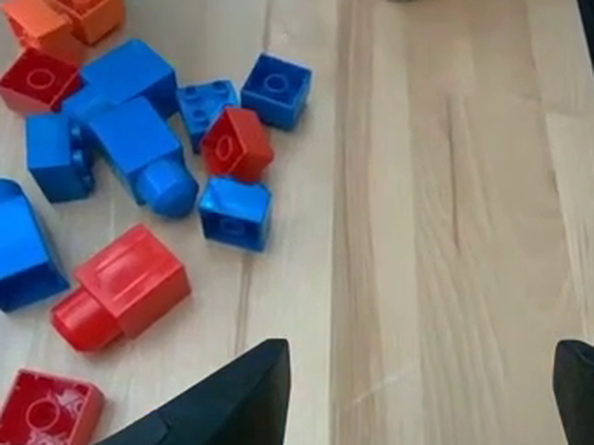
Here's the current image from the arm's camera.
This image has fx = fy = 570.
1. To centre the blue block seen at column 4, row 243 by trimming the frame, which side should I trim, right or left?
right
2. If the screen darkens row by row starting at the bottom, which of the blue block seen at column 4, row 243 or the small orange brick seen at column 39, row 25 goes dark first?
the blue block
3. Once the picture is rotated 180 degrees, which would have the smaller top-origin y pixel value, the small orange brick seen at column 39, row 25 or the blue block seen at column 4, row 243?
the blue block
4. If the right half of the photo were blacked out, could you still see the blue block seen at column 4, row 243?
yes
